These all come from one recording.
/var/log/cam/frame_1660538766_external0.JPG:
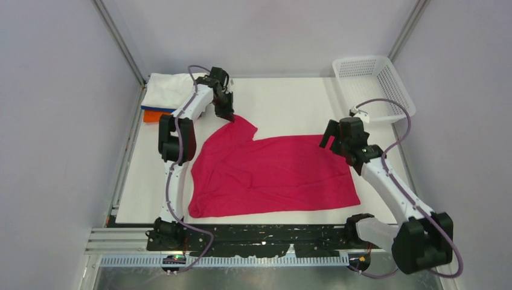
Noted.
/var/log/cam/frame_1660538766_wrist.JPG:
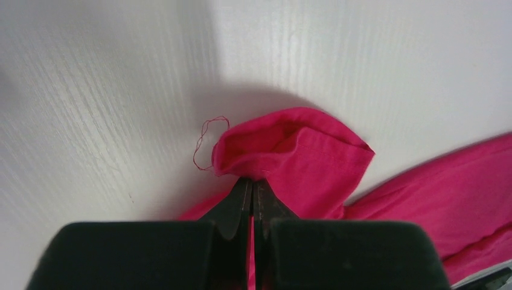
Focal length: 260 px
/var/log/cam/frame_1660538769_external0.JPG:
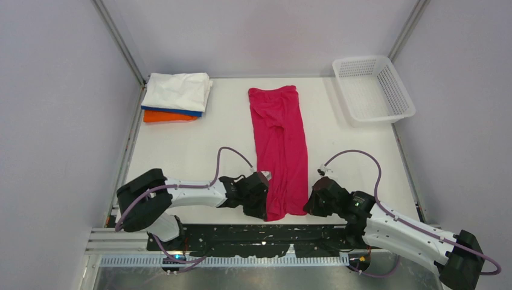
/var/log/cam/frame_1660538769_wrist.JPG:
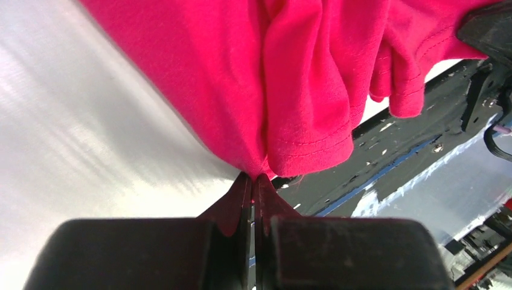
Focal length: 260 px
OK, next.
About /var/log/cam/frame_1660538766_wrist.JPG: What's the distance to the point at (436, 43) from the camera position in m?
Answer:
0.174 m.
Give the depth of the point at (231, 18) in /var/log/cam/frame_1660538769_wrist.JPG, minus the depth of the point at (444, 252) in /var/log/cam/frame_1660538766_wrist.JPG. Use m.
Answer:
-0.278 m.
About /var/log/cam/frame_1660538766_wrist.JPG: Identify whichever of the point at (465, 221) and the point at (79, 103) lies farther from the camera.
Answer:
The point at (465, 221).
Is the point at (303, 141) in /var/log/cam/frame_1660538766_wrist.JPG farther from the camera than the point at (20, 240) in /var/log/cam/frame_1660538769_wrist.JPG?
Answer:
Yep.
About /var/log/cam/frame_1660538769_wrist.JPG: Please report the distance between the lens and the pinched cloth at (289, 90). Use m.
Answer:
0.107 m.
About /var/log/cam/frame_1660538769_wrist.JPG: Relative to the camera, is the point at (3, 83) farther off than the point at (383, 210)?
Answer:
Nope.
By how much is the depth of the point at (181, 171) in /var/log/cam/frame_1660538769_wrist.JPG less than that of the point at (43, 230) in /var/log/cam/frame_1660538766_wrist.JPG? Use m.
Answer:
0.031 m.
